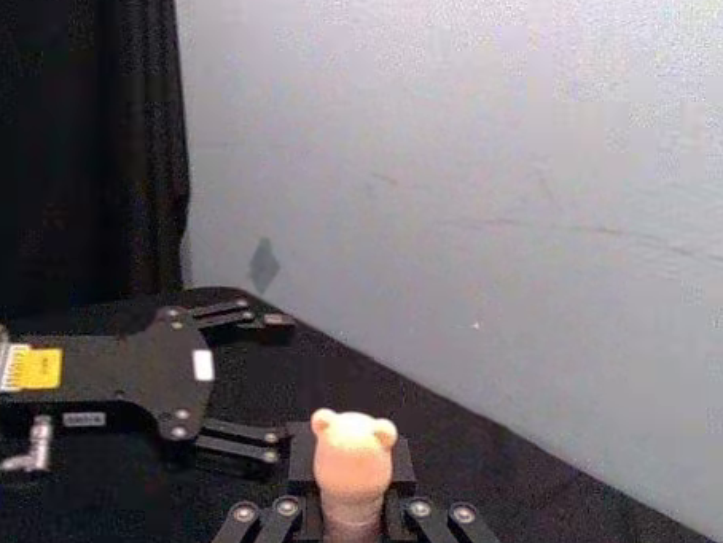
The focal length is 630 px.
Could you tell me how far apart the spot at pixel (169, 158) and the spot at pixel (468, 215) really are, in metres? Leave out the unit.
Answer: 0.514
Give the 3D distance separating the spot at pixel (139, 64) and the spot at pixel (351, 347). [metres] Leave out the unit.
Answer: 0.489
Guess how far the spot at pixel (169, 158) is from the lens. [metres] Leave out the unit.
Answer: 0.873
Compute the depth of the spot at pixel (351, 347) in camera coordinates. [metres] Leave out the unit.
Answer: 0.658
